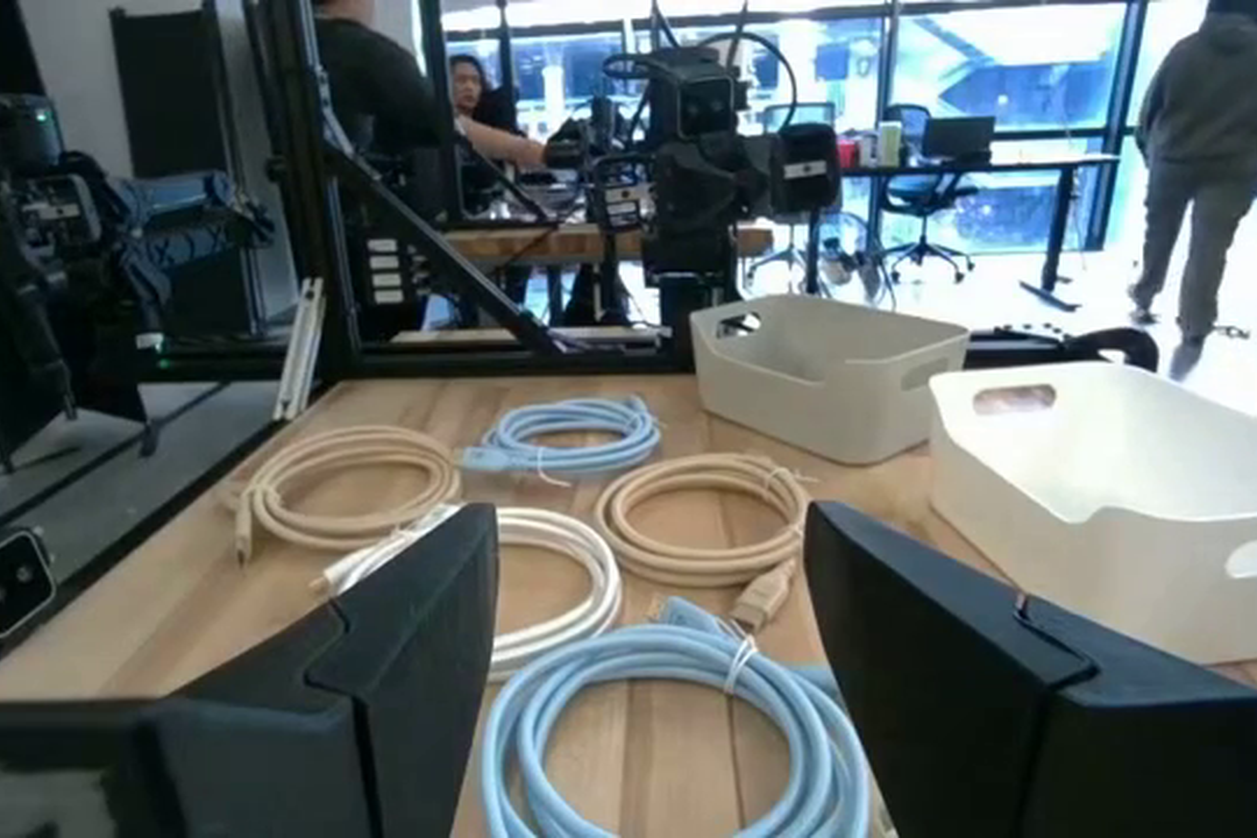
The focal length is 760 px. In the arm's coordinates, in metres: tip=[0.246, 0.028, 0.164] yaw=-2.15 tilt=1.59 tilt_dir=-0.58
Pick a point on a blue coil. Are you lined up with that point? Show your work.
Blue coil: pixel (662, 708)
Spot straight below the gripper: below the image
Error right in the image ~ 0.001 m
Error up in the image ~ 0.169 m
Image right, in the arm's axes = (cos(yaw), sin(yaw)) = (cos(-2.15), sin(-2.15)) = (-0.547, -0.837)
Image up, in the arm's axes = (-sin(yaw), cos(yaw)) = (0.837, -0.547)
Move = error right * image right + error up * image up = 0.001 * (-0.547, -0.837) + 0.169 * (0.837, -0.547) = (0.141, -0.093) m
Goal = tip + move = (0.246, 0.028) + (0.141, -0.093) = (0.387, -0.065) m
Length of the move = sqrt(0.141**2 + (-0.093)**2) = 0.169 m
Lined up (within 0.02 m)? 0.169 >= 0.02, so no
